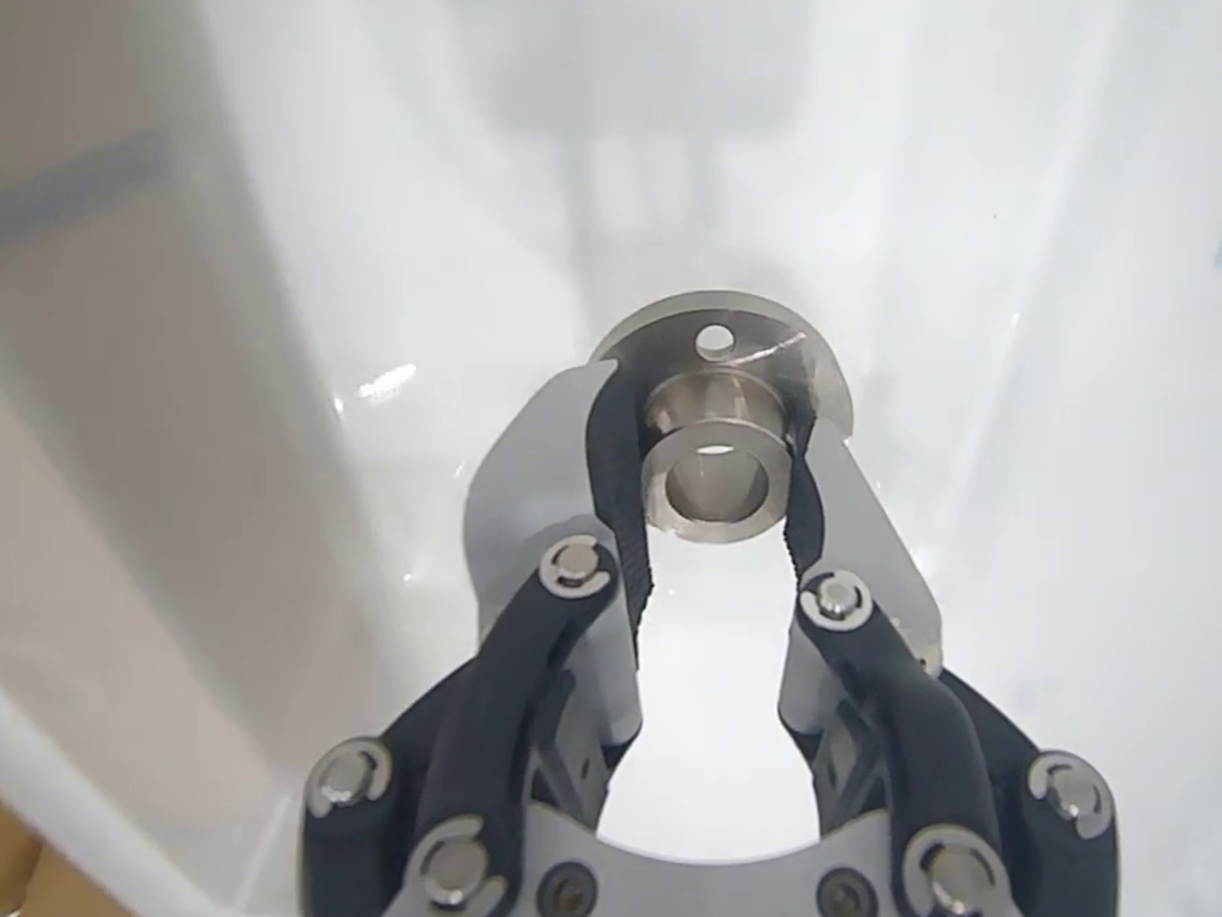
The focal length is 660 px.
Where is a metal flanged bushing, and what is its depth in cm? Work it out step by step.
Location: (723, 368)
Edges: (695, 292), (769, 526)
Apparent size = √((769 - 695)² + (526 - 292)²) = 245 px
True size ≈ 5.0 cm
Distance from the camera = focal length · true size / apparent size = 660 · 5.0 / 245 = 13.5 cm
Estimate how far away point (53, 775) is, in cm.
9.4
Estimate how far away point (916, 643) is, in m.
0.088
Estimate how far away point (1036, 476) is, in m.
0.191
